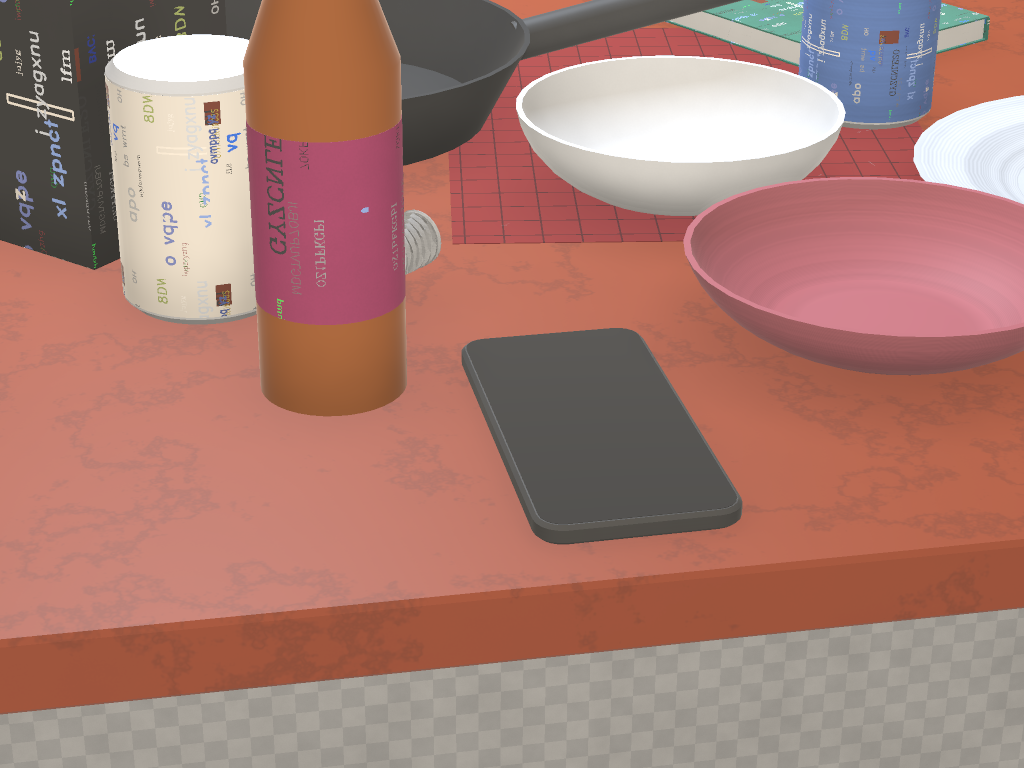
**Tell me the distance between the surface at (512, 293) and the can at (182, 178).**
approximately 15.9 cm

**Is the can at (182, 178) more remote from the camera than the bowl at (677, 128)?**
no

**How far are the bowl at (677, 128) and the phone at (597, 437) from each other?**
approximately 34.4 cm

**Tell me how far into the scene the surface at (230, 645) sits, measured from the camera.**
approximately 70.5 cm

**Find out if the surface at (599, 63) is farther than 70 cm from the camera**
yes

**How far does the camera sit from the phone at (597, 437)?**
approximately 80.2 cm

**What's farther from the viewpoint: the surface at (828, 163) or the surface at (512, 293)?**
the surface at (828, 163)

